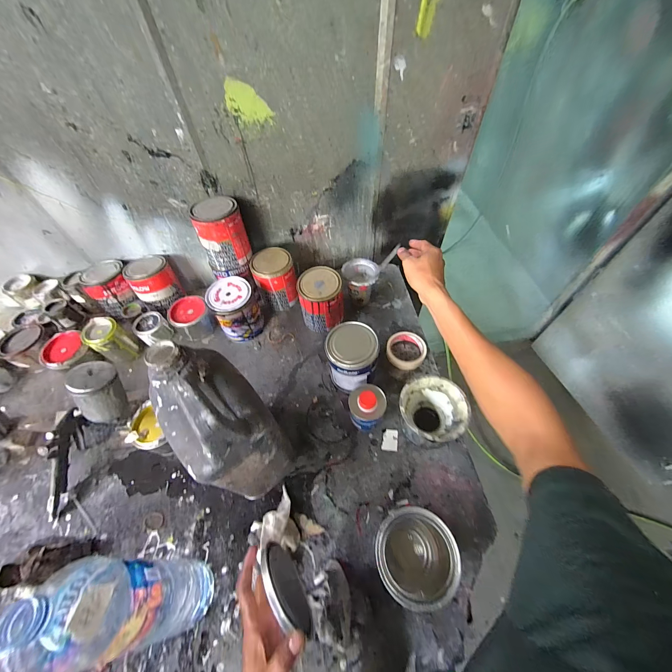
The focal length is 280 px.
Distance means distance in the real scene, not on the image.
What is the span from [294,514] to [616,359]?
1343mm

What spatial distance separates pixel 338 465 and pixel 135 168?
76.5 centimetres

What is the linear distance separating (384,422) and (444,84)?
712mm

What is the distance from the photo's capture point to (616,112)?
1.198 m

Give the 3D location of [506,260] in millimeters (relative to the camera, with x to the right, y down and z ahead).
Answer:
(1100, -486, 1831)

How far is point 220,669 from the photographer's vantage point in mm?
408

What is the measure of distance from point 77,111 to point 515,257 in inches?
82.47

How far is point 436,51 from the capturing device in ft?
1.755

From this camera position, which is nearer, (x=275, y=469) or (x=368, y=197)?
(x=275, y=469)

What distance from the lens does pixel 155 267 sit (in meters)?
0.744

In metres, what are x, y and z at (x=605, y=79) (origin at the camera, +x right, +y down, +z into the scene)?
(1.167, -1.109, 1.226)

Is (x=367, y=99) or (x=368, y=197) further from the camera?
(x=368, y=197)

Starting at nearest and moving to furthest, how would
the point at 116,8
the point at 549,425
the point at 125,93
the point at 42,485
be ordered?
the point at 549,425 → the point at 116,8 → the point at 125,93 → the point at 42,485

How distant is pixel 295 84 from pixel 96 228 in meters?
0.584

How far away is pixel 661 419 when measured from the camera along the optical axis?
3.358ft

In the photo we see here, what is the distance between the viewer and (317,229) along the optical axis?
2.644ft

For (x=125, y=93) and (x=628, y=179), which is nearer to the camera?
(x=125, y=93)

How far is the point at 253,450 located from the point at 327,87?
66.7 cm

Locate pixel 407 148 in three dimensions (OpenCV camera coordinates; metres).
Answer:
(0.171, -0.444, 0.671)

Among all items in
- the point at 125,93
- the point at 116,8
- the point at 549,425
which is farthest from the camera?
the point at 125,93

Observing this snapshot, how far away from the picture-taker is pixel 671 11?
3.252ft

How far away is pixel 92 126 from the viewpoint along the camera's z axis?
1.791 ft

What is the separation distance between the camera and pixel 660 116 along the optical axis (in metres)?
1.061
